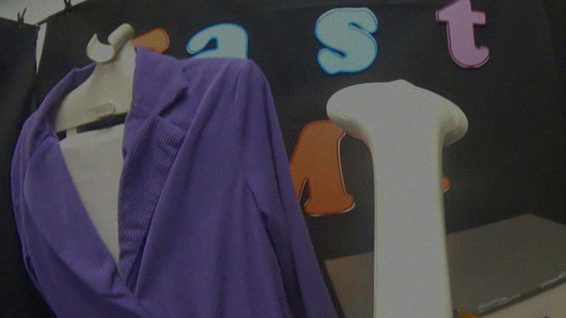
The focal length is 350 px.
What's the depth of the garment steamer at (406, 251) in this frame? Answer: 0.12 meters.
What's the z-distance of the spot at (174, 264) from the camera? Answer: 0.41 meters.
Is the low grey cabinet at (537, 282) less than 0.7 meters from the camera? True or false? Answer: True.
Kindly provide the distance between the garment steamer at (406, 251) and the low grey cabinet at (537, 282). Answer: 0.50 meters.
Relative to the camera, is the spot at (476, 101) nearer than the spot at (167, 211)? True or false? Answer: False.
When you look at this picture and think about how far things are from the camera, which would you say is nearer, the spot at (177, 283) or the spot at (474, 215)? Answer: The spot at (177, 283).
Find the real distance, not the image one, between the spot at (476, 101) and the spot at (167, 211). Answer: 1.07 meters.
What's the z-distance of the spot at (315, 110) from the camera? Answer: 1.08 meters.
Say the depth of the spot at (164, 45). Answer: 1.09 meters.
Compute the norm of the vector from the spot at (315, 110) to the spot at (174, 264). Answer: 0.78 meters.
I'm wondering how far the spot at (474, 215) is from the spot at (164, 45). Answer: 1.28 meters.
